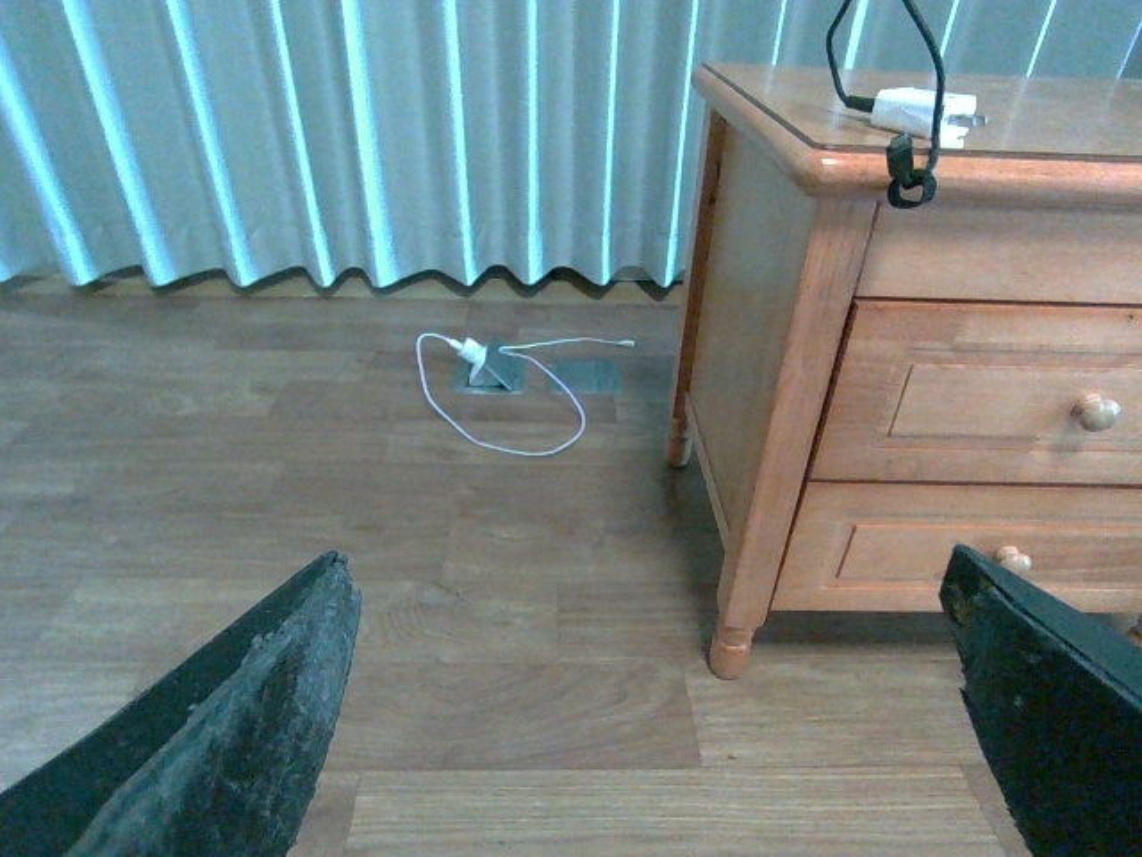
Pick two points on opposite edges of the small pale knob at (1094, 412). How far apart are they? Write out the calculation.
Actual span ~ 2.9 cm
Opposite edges: (1076, 403), (1114, 422)
Span in pixels = sqrt((1114 - 1076)**2 + (422 - 403)**2) = 42 px
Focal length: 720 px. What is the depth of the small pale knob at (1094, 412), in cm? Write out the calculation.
Depth = focal length * actual span / span in pixels = 720 * 2.9 / 42 = 49.7 cm
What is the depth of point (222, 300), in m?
1.402
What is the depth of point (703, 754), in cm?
64.4
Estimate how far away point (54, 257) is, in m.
1.365
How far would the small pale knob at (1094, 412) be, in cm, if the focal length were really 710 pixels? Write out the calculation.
Depth = focal length * actual span / span in pixels = 710 * 2.9 / 42 = 49.0 cm
